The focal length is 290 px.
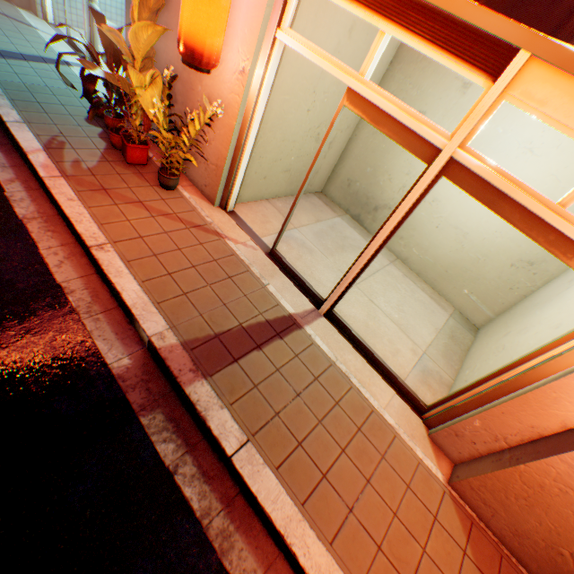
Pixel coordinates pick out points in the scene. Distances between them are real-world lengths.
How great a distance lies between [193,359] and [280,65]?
3.63 metres

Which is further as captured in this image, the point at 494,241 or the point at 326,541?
the point at 494,241

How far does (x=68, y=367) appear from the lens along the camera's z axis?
8.63 feet

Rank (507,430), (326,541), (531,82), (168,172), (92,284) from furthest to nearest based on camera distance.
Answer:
(168,172) → (92,284) → (507,430) → (326,541) → (531,82)

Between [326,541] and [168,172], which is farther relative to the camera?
[168,172]

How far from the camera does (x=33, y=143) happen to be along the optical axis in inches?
160

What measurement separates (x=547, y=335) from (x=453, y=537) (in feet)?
7.53

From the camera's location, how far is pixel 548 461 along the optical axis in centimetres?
239

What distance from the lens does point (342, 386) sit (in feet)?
11.2

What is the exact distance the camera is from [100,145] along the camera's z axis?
466cm

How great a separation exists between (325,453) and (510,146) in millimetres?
5145

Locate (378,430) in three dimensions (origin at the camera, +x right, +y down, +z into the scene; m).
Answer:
(1.03, 1.61, 3.21)

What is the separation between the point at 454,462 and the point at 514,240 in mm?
3643

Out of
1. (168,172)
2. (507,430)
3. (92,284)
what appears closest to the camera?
(507,430)

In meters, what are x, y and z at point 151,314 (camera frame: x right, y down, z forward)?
(-1.45, 0.29, 3.06)

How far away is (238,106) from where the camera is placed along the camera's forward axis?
12.3 feet

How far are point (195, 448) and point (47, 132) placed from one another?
199 inches

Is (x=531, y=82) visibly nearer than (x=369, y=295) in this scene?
Yes

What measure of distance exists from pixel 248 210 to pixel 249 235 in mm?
729

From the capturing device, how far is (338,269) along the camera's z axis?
5.00 m

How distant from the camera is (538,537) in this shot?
2643 mm

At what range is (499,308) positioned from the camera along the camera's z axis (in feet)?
17.1

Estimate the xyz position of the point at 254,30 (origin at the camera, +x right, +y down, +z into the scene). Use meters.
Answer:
(-0.37, -2.91, 3.25)
